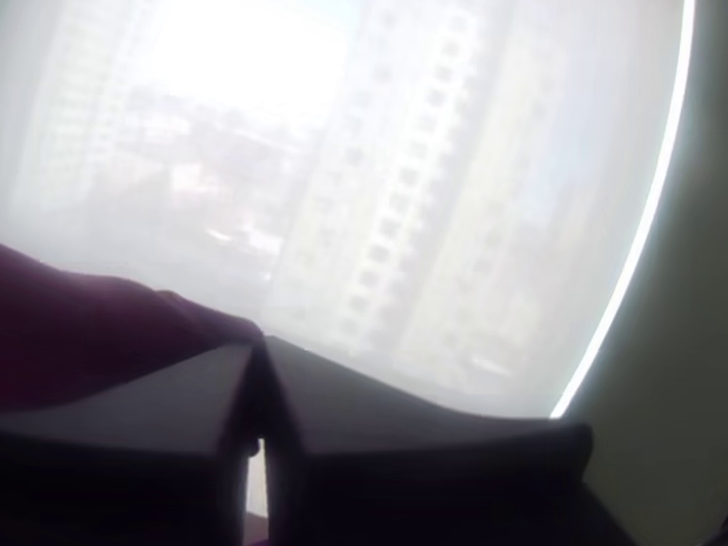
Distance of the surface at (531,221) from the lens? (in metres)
0.786 m
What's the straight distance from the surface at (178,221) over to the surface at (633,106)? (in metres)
0.858 m
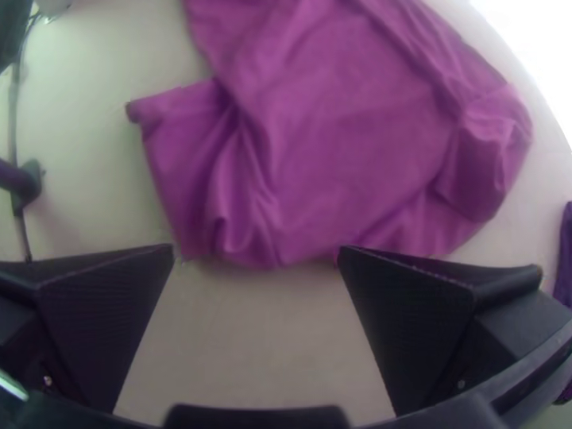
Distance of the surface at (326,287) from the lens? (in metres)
0.203 m
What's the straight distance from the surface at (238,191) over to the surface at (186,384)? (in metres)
0.162 m
